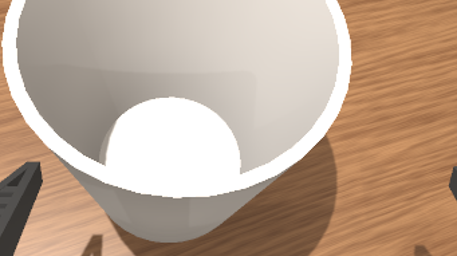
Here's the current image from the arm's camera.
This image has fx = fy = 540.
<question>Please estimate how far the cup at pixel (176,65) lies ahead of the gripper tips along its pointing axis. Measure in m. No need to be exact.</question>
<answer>0.07 m</answer>
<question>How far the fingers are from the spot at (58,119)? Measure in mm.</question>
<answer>54 mm</answer>
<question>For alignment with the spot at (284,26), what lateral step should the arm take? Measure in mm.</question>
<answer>right: 13 mm</answer>
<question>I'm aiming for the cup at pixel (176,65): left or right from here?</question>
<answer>left</answer>
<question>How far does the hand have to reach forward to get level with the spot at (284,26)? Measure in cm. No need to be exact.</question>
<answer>4 cm</answer>
